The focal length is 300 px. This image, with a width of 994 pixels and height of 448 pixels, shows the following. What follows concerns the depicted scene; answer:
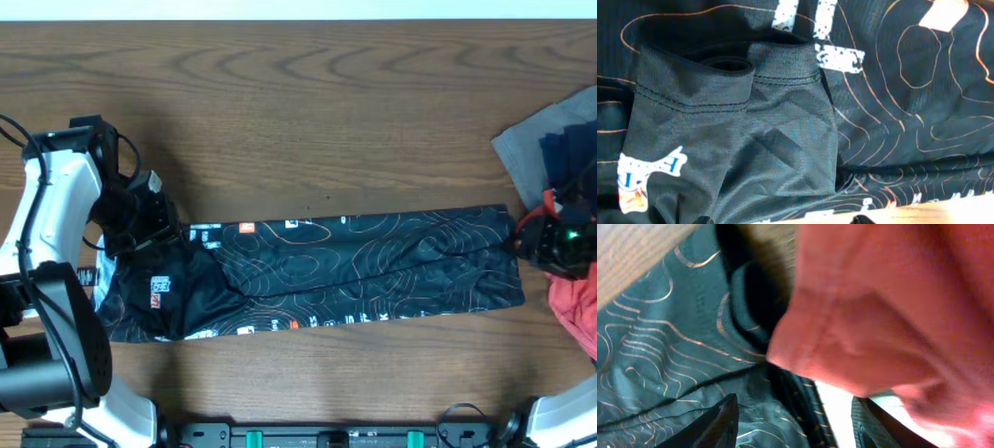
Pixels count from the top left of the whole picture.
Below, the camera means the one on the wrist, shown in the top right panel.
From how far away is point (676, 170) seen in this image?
14.7 centimetres

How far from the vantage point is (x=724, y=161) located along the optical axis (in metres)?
0.153

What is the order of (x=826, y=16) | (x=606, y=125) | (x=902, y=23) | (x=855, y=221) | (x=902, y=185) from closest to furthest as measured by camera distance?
(x=855, y=221), (x=606, y=125), (x=826, y=16), (x=902, y=23), (x=902, y=185)

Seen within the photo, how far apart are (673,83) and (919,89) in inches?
5.72

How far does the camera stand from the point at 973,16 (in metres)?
0.174

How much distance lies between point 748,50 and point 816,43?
32 millimetres

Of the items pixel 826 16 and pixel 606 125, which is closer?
pixel 606 125

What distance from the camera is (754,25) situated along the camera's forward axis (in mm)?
127

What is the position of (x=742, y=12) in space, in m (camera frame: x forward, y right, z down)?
(0.122, -0.022, -0.041)

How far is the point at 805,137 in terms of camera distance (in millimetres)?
167

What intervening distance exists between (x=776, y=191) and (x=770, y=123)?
54mm

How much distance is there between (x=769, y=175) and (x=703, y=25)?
0.094 meters

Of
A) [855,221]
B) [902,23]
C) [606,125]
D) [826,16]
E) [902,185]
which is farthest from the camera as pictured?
[902,185]

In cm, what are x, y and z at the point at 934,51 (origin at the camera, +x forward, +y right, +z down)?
(17.8, 8.1, -3.5)

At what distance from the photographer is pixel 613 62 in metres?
0.111

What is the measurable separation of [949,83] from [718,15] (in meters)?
0.155

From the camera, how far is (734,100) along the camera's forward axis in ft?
0.402

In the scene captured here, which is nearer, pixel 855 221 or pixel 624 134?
pixel 855 221

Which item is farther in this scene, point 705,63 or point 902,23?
point 902,23

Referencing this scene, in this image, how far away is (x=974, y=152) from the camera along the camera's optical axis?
0.914ft

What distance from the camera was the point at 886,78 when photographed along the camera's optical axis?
0.553 feet

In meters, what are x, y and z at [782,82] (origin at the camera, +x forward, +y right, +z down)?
(0.134, -0.006, -0.013)

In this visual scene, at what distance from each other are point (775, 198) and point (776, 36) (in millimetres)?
115
